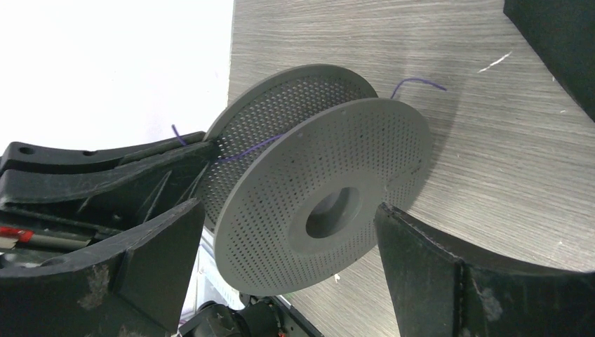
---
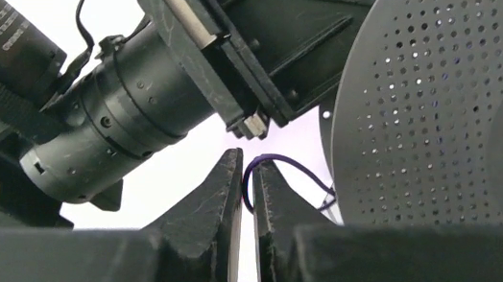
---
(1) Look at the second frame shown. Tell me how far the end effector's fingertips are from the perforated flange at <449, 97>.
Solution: 7.4 centimeters
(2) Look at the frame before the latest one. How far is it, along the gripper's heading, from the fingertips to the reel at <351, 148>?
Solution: 6.0 centimeters
